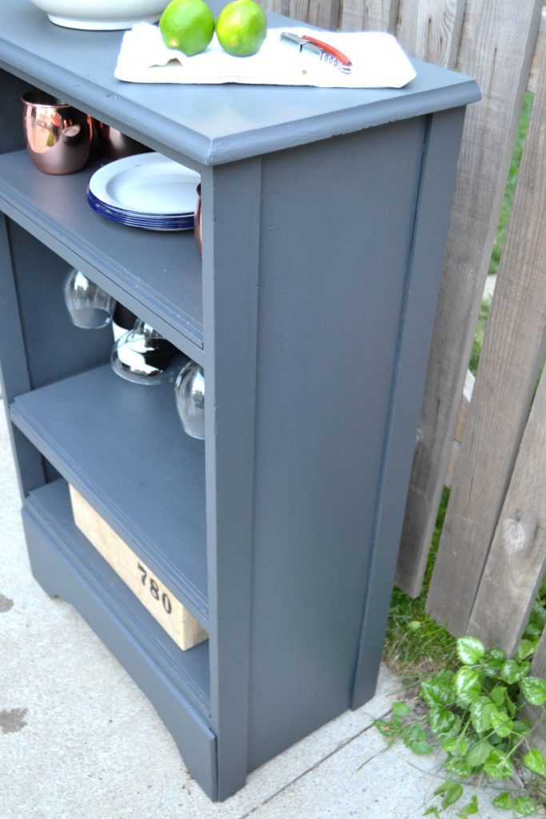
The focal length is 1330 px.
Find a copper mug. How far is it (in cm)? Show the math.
Position in the image: (56, 133)
Edges: (29, 91), (77, 169)
Span in the image = sqrt((77 - 29)^2 + (169 - 91)^2) = 92 px
True span: about 11.9 cm
Distance from the camera = focal length * true span / span in the image = 1330 * 11.9 / 92 = 172.0 cm
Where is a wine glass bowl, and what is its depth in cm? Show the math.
Position in the image: (191, 399)
Edges: (189, 362), (193, 437)
Span in the image = sqrt((193 - 189)^2 + (437 - 362)^2) = 75 px
True span: about 10.0 cm
Distance from the camera = focal length * true span / span in the image = 1330 * 10.0 / 75 = 177.3 cm
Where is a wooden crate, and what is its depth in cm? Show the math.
Position in the image: (137, 575)
Edges: (69, 485), (197, 644)
Span in the image = sqrt((197 - 69)^2 + (644 - 485)^2) = 204 px
True span: about 28.9 cm
Distance from the camera = focal length * true span / span in the image = 1330 * 28.9 / 204 = 188.4 cm
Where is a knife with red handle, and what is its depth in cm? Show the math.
Position in the image: (320, 49)
Edges: (281, 31), (352, 66)
Span in the image = sqrt((352 - 281)^2 + (66 - 31)^2) = 79 px
True span: about 8.8 cm
Distance from the camera = focal length * true span / span in the image = 1330 * 8.8 / 79 = 148.2 cm
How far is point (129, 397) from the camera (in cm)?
197.8
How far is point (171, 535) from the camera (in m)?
1.758
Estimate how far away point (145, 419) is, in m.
1.931
